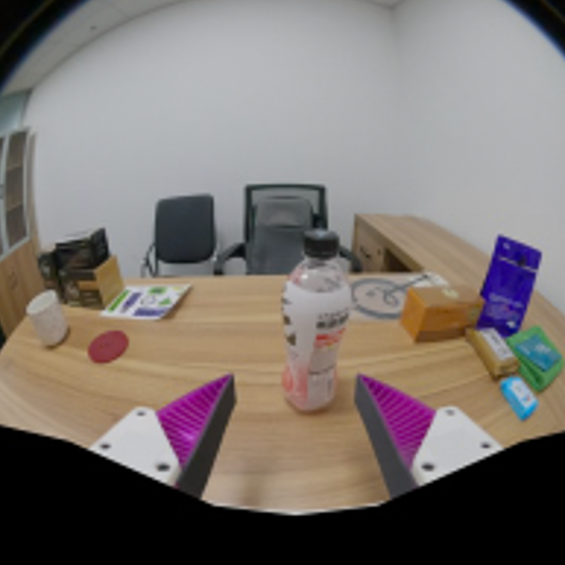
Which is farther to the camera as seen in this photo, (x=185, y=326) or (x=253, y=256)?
(x=253, y=256)

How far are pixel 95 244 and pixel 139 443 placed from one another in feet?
1.690

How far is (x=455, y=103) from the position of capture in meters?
0.819

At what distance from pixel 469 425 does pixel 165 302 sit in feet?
1.790

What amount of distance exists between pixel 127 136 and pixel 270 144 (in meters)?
1.043

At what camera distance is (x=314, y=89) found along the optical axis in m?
1.276

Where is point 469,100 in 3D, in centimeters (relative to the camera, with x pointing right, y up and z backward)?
(88.0, 88.0, -70.6)

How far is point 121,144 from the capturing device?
133.2cm

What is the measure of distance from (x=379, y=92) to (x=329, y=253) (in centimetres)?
175.4

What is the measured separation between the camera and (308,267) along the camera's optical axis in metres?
0.217

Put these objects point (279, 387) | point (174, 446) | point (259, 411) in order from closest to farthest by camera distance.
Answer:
point (174, 446) → point (259, 411) → point (279, 387)

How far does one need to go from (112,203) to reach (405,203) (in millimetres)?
2104

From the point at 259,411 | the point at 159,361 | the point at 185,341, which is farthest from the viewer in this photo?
the point at 185,341

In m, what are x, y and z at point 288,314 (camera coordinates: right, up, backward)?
(0.005, -0.029, -0.228)

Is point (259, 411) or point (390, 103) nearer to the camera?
point (259, 411)

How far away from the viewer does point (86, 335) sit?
15.34 inches

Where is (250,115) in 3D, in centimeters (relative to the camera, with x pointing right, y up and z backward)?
(-21.6, 104.4, -134.9)

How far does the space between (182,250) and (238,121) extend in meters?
0.872

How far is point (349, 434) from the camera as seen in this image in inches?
9.93

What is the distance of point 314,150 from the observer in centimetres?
147.1

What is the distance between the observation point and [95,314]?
454 mm

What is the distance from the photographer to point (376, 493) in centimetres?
17.8
